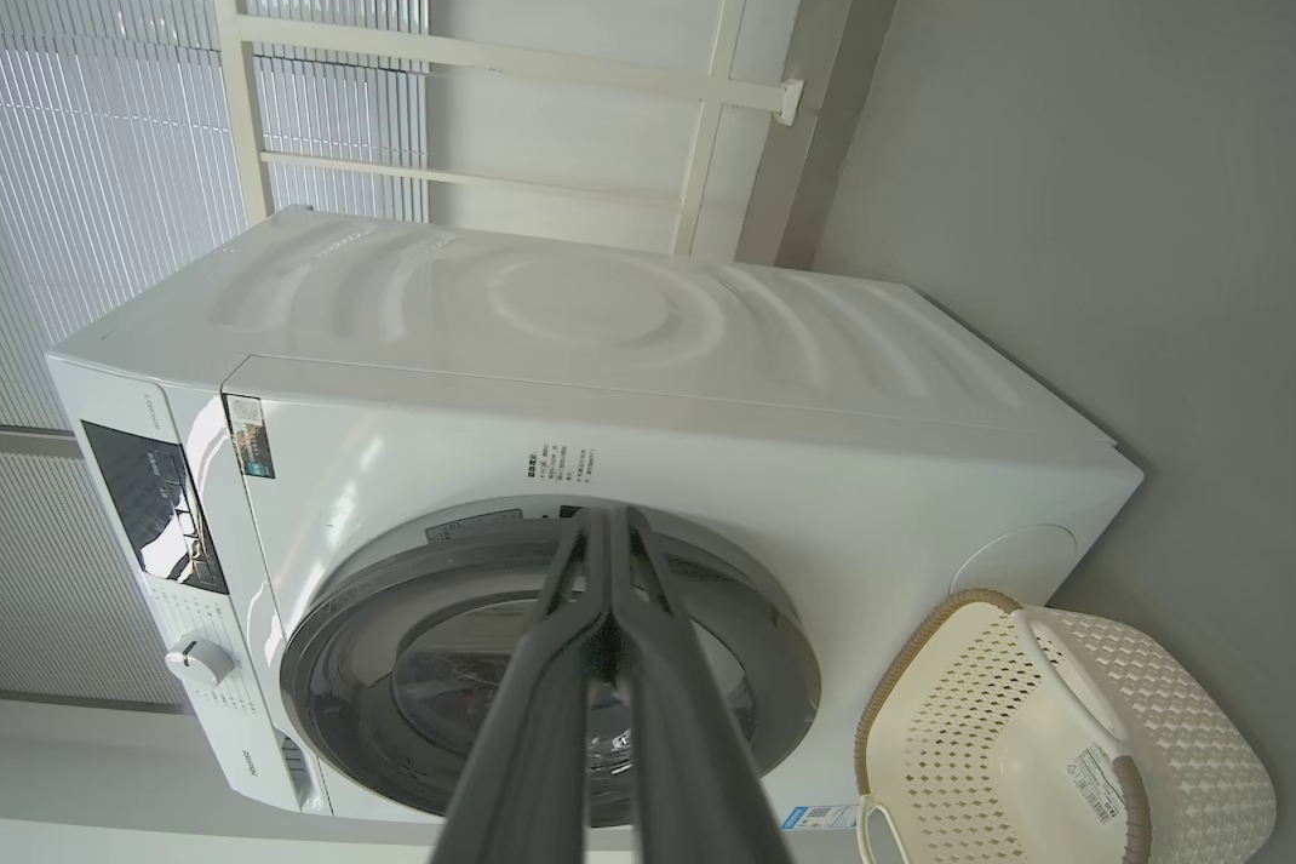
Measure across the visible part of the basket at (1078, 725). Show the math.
True size ≈ 28.4 cm
Edges: (860, 725), (1232, 725)
Apparent size = 1232 - 860 = 372 px
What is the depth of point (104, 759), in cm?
206.1
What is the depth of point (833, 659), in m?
0.555
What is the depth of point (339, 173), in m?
1.251
